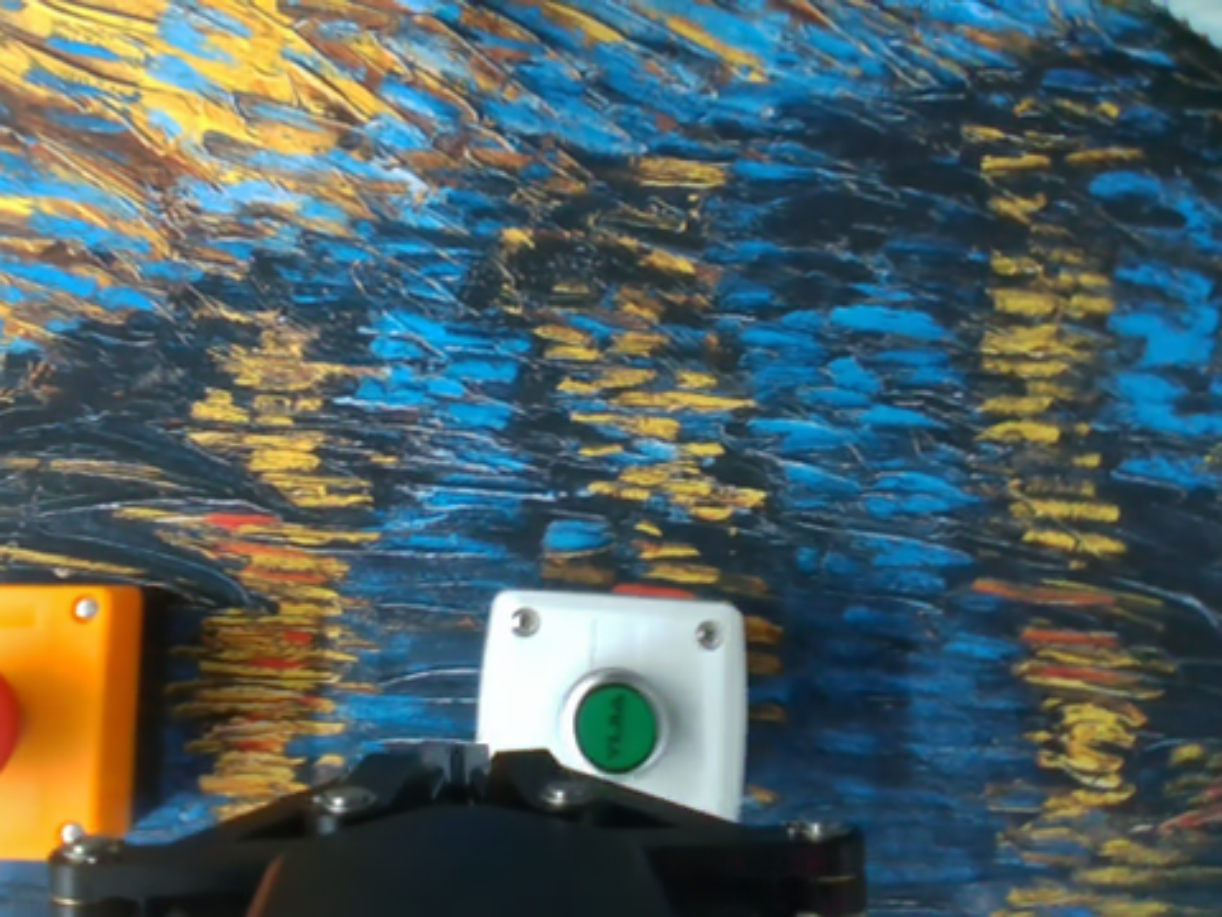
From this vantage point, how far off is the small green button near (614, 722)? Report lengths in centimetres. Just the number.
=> 31.3
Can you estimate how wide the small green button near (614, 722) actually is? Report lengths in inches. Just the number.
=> 0.9
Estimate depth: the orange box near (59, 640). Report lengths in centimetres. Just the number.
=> 33.9
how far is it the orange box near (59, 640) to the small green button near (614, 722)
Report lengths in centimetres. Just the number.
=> 16.3
